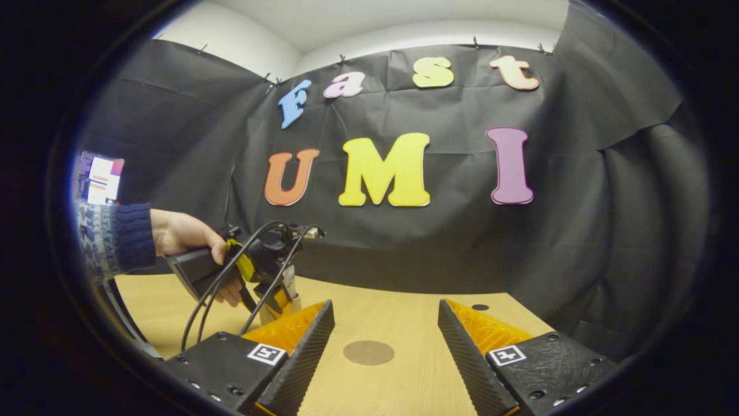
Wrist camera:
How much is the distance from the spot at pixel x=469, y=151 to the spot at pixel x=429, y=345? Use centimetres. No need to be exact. Measured in 3D, the distance from the spot at pixel x=469, y=151 to the spot at pixel x=429, y=345 is 70 centimetres.
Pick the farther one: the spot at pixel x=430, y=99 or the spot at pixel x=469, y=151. As for the spot at pixel x=430, y=99 and the spot at pixel x=469, y=151, the farther away is the spot at pixel x=430, y=99.
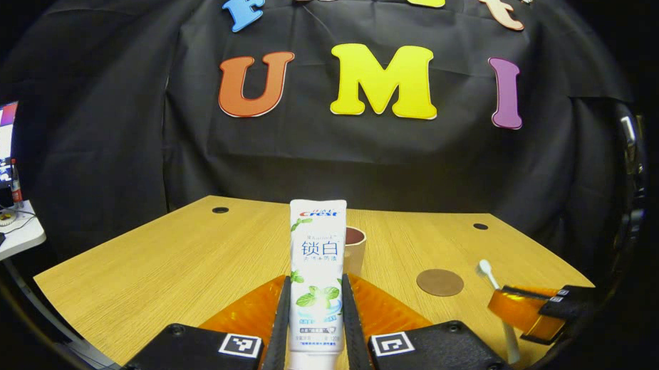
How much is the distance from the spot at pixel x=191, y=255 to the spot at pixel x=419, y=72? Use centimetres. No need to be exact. Measured in 3D, the distance from the spot at pixel x=191, y=255 to the spot at pixel x=419, y=72 is 84 centimetres.
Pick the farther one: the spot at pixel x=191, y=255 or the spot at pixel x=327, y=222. As for the spot at pixel x=191, y=255 and the spot at pixel x=327, y=222, the farther away is the spot at pixel x=191, y=255.
